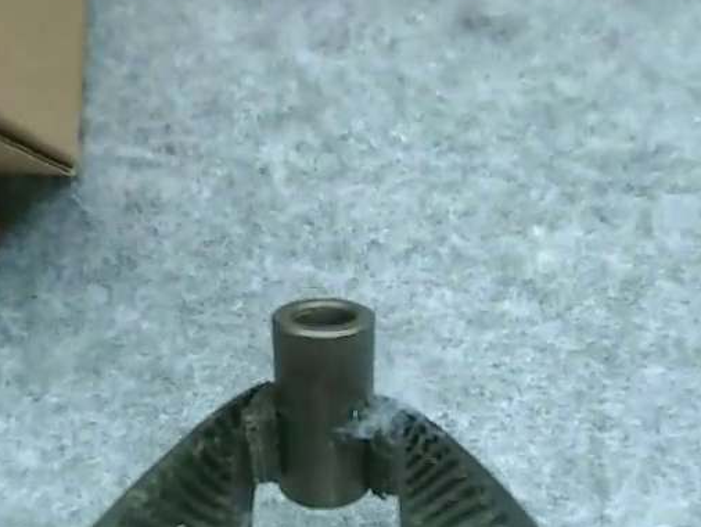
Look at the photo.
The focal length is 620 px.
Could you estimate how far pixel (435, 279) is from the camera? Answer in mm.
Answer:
156mm
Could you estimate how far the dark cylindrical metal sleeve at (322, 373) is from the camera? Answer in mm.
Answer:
105mm
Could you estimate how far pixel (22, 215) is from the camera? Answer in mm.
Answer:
160mm
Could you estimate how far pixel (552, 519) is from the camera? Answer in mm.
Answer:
151mm
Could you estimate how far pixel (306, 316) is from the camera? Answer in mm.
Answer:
113mm
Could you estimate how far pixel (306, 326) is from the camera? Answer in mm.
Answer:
106mm
